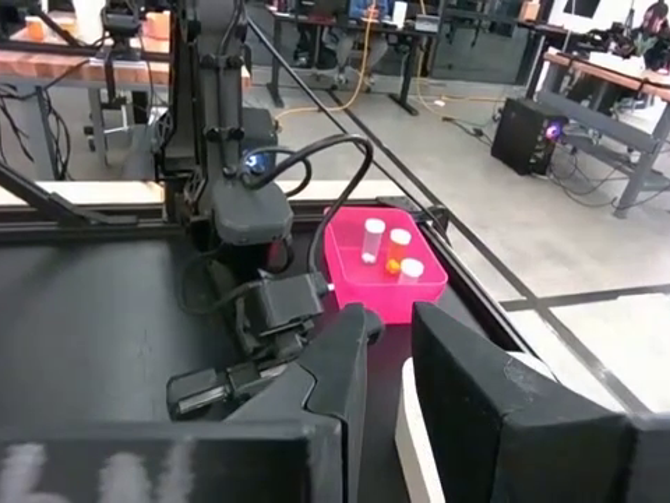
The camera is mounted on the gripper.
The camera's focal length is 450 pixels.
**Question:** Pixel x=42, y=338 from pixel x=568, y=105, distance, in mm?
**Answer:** 3646 millimeters.

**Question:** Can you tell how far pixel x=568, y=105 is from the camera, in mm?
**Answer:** 3267 millimeters.

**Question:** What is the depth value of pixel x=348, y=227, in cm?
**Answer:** 67.2 centimeters.

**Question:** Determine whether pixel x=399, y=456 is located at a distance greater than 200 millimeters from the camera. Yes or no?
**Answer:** Yes.

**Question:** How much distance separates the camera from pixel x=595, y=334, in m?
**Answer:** 1.878 meters.

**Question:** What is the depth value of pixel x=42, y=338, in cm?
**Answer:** 47.6 centimeters.

